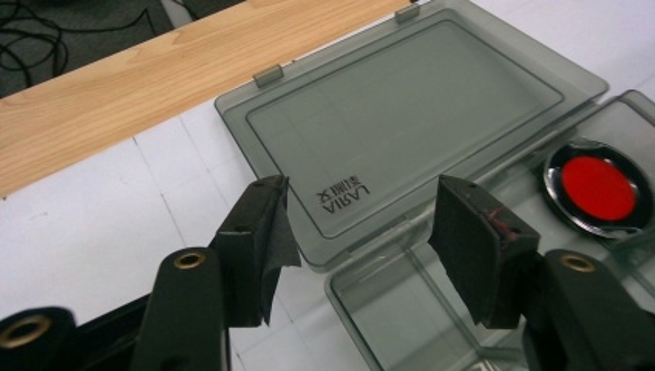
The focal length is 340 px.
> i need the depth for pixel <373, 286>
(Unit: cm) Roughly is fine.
It's roughly 17 cm from the lens.
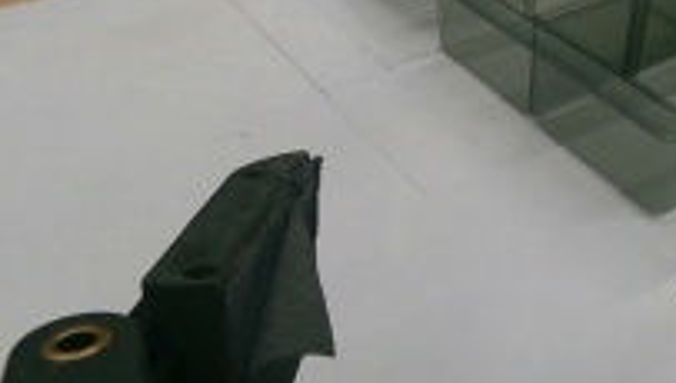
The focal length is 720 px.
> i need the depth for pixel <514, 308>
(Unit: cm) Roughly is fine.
It's roughly 20 cm from the lens.
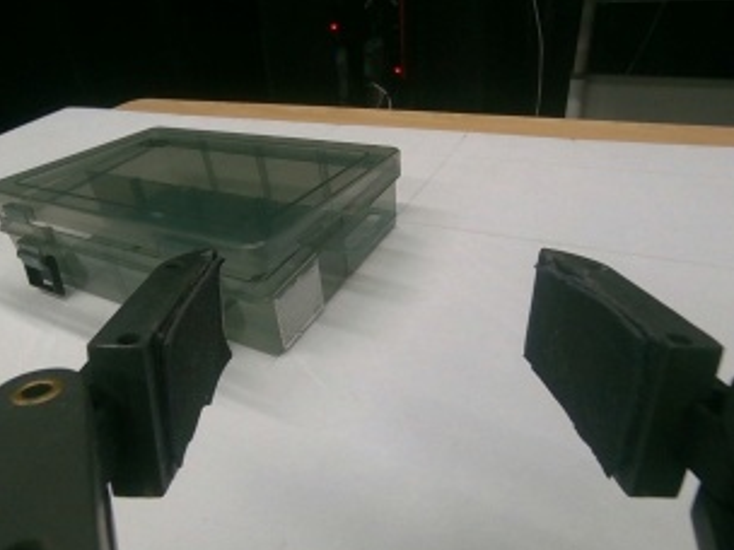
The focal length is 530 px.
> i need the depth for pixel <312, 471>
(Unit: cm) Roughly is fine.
It's roughly 18 cm from the lens.
